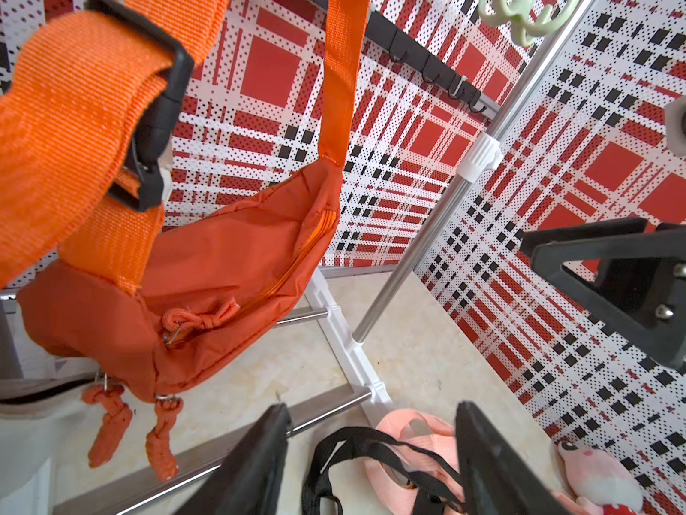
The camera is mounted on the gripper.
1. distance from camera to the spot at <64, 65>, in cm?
I'd estimate 10.0 cm.
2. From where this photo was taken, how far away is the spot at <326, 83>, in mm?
It's about 247 mm away.
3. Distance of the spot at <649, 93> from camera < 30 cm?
no
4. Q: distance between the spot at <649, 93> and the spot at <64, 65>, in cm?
That's roughly 80.5 cm.
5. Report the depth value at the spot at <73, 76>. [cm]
About 10.0 cm.
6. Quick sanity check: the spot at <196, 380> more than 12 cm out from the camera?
yes
